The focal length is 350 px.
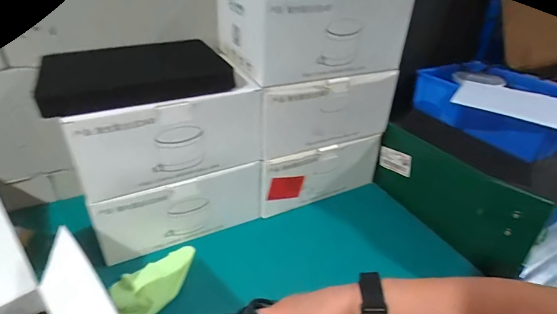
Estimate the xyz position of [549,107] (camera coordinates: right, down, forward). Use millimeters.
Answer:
(502, -92, 652)

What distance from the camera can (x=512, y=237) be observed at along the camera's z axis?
1.791 feet

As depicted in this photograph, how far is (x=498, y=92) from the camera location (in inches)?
26.85

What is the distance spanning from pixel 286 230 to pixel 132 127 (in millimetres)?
351

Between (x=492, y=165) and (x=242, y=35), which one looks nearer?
(x=242, y=35)

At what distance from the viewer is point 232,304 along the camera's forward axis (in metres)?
0.505

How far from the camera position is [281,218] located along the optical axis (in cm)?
68.0

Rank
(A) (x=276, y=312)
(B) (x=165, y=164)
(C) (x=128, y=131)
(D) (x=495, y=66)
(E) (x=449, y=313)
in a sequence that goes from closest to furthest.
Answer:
1. (E) (x=449, y=313)
2. (A) (x=276, y=312)
3. (C) (x=128, y=131)
4. (B) (x=165, y=164)
5. (D) (x=495, y=66)

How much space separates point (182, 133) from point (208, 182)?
0.099m

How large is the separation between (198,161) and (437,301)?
0.367 metres

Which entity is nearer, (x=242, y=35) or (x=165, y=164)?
(x=165, y=164)

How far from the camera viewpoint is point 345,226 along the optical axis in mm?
669

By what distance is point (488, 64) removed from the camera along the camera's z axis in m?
0.800

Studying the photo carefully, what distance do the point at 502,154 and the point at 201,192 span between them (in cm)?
52.3

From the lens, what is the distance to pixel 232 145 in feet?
1.847

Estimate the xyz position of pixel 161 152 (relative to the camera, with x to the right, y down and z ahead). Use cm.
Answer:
(-16.8, -0.6, 50.6)

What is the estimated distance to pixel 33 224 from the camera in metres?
0.630

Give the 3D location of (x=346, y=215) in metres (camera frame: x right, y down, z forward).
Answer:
(0.131, 0.113, 0.678)

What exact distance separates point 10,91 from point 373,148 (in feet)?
2.157

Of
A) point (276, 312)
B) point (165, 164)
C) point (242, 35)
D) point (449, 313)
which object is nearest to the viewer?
point (449, 313)

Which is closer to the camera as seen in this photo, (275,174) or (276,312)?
(276,312)

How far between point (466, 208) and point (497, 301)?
0.911ft

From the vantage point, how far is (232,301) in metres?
0.511
